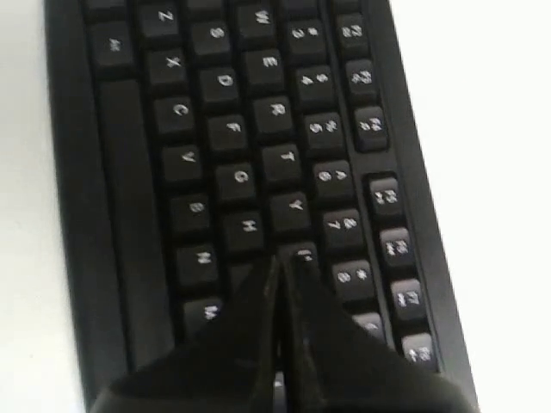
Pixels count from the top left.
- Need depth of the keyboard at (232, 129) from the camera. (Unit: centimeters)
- 16.7 cm.
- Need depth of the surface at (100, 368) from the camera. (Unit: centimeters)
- 15.4 cm.
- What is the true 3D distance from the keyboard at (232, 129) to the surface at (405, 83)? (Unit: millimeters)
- 74 mm.
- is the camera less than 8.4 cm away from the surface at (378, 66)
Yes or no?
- No.
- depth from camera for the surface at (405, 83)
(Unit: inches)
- 6.9 in.
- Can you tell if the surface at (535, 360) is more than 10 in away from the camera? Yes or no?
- No.
